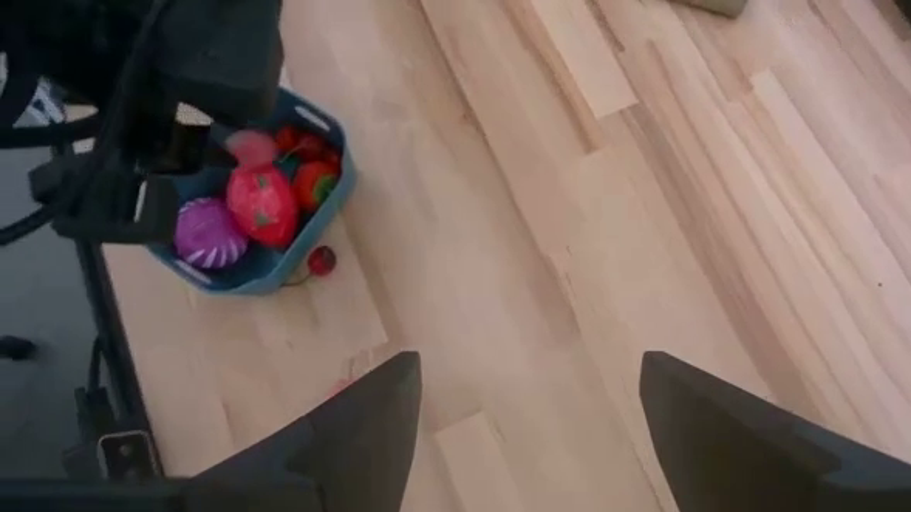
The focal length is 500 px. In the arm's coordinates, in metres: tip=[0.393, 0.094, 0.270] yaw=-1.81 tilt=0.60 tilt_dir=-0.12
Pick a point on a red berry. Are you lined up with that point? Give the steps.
Red berry: at (320, 262)
Spot straight below the gripper: (537, 391)
Gap right in the picture ≈ -0.167 m
Gap up in the picture ≈ 0.098 m
Picture right, in the arm's axes = (cos(yaw), sin(yaw)) = (cos(-1.81), sin(-1.81)) = (-0.237, -0.972)
Picture up, in the arm's axes = (-sin(yaw), cos(yaw)) = (0.972, -0.237)
Move = gap right × picture right + gap up × picture up = -0.167 × (-0.237, -0.972) + 0.098 × (0.972, -0.237) = (0.135, 0.139) m
Target = tip + move = (0.393, 0.094) + (0.135, 0.139) = (0.528, 0.233) m
Length of the move = √(0.135² + 0.139²) = 0.194 m
Lined up (within 0.02 m)? 0.194 ≥ 0.02, so no
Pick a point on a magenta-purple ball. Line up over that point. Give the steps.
Magenta-purple ball: at (211, 242)
Spot straight below the gripper: (537, 391)
Gap right in the picture ≈ -0.238 m
Gap up in the picture ≈ 0.107 m
Picture right, in the arm's axes = (cos(yaw), sin(yaw)) = (cos(-1.81), sin(-1.81)) = (-0.237, -0.972)
Picture up, in the arm's axes = (-sin(yaw), cos(yaw)) = (0.972, -0.237)
Move = gap right × picture right + gap up × picture up = -0.238 × (-0.237, -0.972) + 0.107 × (0.972, -0.237) = (0.160, 0.206) m
Target = tip + move = (0.393, 0.094) + (0.160, 0.206) = (0.553, 0.300) m
Length of the move = √(0.160² + 0.206²) = 0.261 m
Lined up before the move (within 0.02 m)? 0.261 ≥ 0.02, so no
